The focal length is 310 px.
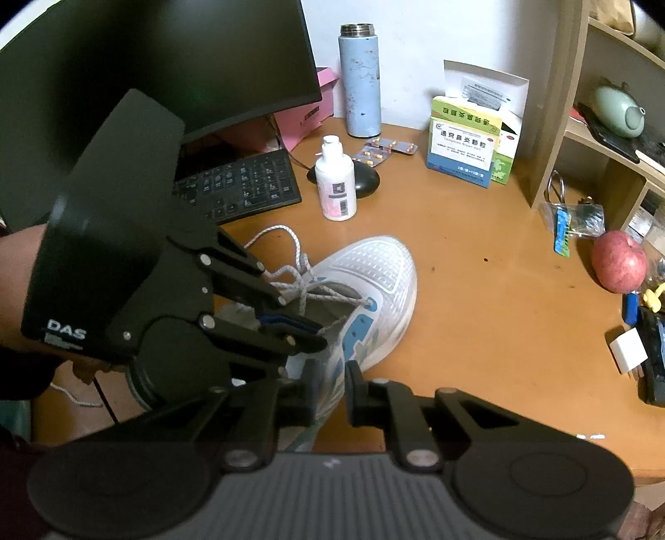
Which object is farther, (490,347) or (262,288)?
(490,347)

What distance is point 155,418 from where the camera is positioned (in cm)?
6.7

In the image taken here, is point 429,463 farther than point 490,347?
No

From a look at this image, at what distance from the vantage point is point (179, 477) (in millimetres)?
46

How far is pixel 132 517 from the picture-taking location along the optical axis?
3.2cm

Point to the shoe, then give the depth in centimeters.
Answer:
(374, 265), 26.6 centimeters

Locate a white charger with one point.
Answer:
(627, 348)

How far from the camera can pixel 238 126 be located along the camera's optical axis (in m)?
0.483

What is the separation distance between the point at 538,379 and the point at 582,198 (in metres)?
0.365

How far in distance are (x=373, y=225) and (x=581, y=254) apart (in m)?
0.297

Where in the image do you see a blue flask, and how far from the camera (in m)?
(360,83), 0.430 m

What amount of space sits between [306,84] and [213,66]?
0.134 metres

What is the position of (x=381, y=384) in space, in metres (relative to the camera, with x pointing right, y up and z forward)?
(0.017, -0.031, 0.101)

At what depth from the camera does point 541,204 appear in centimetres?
36.8

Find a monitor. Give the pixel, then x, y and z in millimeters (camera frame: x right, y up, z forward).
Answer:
(166, 62), at (-217, 302, 278)

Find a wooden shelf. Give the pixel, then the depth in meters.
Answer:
(561,104), 0.251 meters

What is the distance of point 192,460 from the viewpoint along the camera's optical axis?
0.052m

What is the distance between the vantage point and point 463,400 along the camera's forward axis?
8.4 centimetres

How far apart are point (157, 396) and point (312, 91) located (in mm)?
425

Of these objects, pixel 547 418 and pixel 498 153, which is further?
pixel 498 153

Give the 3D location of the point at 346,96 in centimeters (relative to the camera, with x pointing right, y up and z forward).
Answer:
(2.6, 34.6, 46.7)

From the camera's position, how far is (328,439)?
0.244 meters
